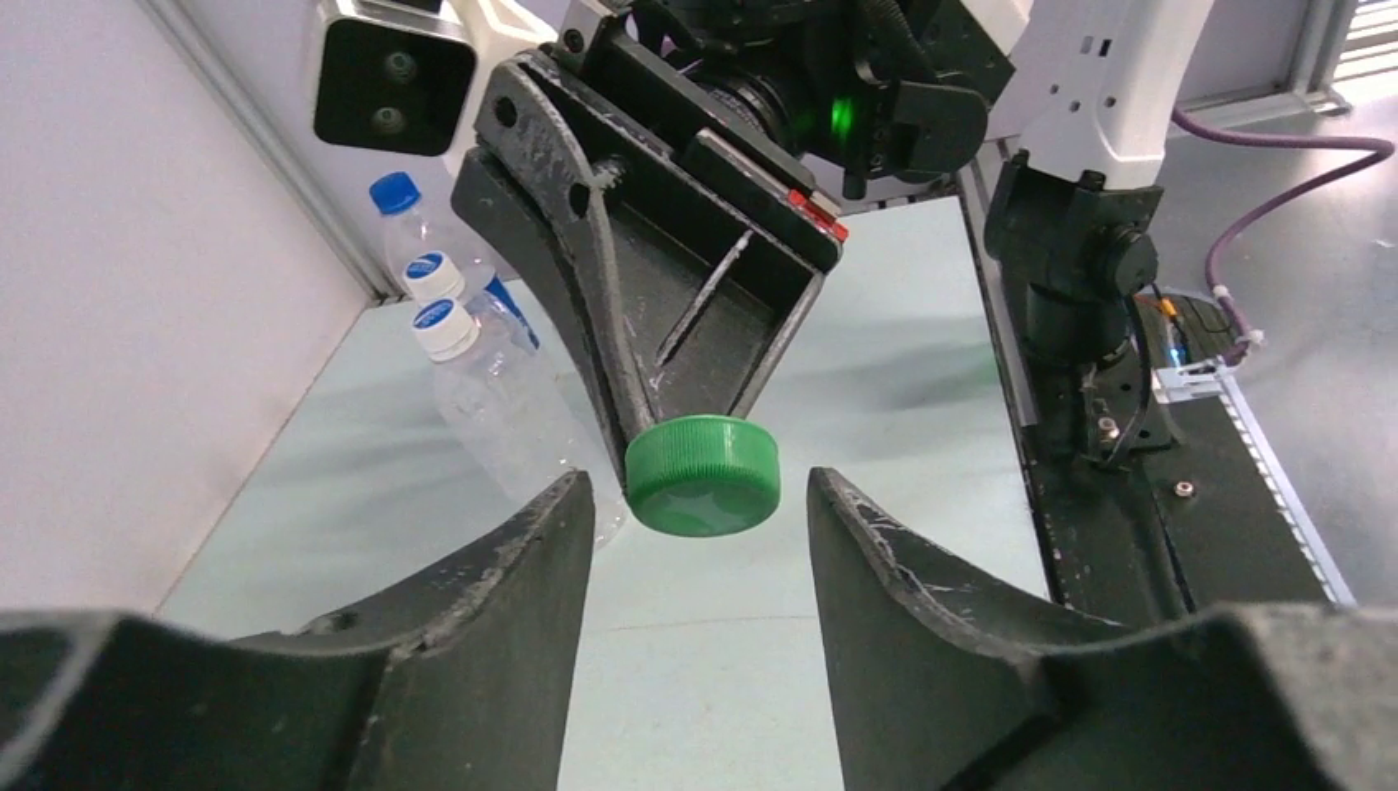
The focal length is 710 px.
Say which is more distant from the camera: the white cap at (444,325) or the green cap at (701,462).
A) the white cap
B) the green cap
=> A)
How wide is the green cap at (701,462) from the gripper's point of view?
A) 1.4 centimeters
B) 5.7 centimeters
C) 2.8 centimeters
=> C)
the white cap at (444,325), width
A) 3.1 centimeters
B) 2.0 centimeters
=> A)
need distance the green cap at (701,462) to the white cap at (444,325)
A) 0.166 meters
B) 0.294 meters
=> B)
